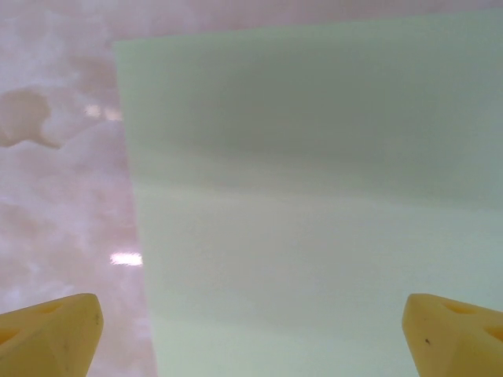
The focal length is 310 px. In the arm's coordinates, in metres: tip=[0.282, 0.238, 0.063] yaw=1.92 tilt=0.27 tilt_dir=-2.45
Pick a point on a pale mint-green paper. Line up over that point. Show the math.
Pale mint-green paper: at (317, 170)
Where the gripper would land: (263, 241)
Error right in the image ≈ 0.024 m
Error up in the image ≈ 0.035 m
Image right, in the arm's axes = (cos(yaw), sin(yaw)) = (cos(1.92), sin(1.92)) = (-0.342, 0.940)
Image up, in the arm's axes = (-sin(yaw), cos(yaw)) = (-0.940, -0.342)
Move = error right * image right + error up * image up = 0.024 * (-0.342, 0.940) + 0.035 * (-0.940, -0.342) = (-0.041, 0.011) m
New position = tip + move = (0.282, 0.238) + (-0.041, 0.011) = (0.241, 0.249) m
Length of the move = sqrt((-0.041)^2 + 0.011^2) = 0.042 m
Lined up before the move (within 0.02 m)? 0.042 >= 0.02, so no
